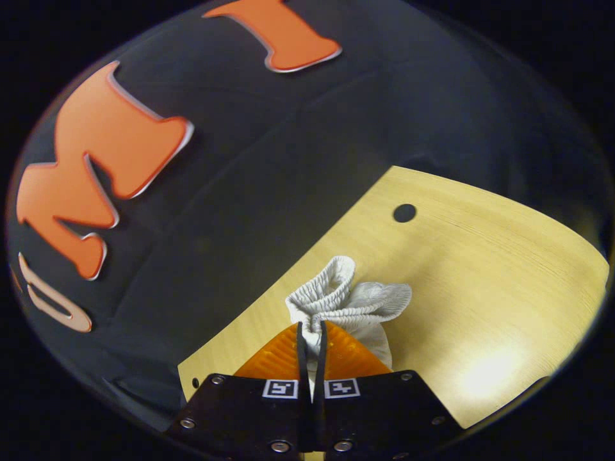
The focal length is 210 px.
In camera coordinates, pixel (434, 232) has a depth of 245 mm.
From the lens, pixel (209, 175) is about 315 mm away.
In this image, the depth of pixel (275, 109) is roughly 320 mm.
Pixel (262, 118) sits 318 mm from the camera.
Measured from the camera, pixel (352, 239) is 335 mm away.
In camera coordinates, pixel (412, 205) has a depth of 302 mm.
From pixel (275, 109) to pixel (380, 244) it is 330 mm.
